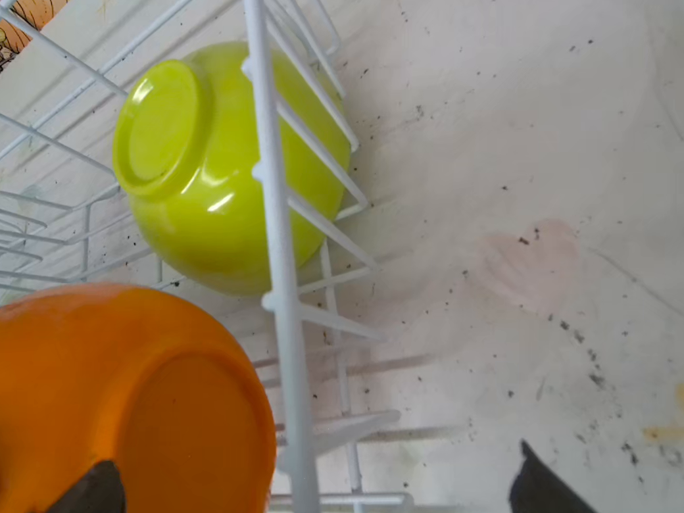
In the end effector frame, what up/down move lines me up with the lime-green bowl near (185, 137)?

Up: 4.4 centimeters.

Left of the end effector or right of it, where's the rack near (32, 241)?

Left.

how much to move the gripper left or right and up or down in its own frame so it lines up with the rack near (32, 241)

Left: 25.7 centimeters, down: 10.2 centimeters.

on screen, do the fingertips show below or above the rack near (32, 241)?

Below.

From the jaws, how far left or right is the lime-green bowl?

Left: 4.5 centimeters.

